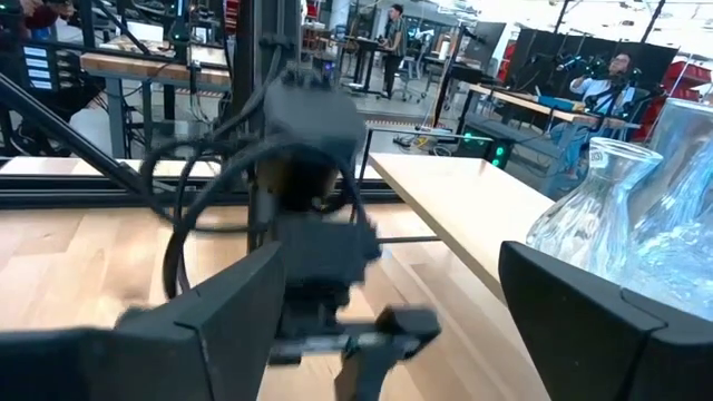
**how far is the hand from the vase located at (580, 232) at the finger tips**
16.4 cm

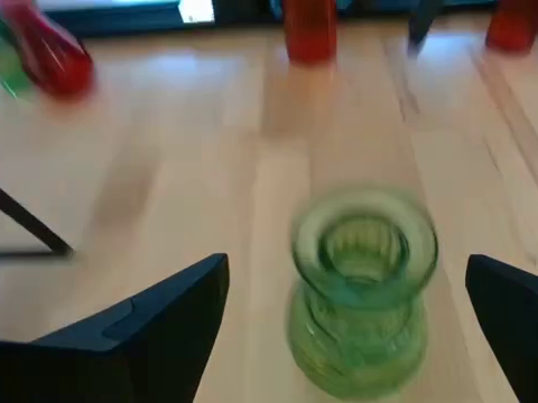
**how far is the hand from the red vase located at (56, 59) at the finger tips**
42.1 cm

